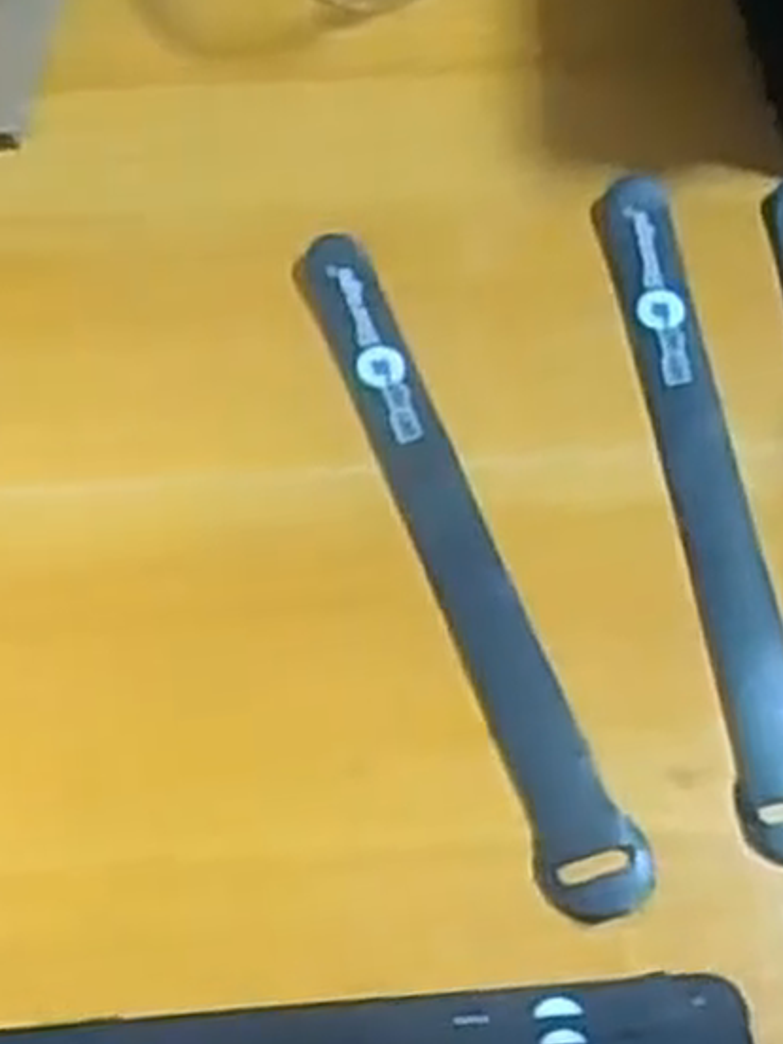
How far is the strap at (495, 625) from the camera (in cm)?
39.2
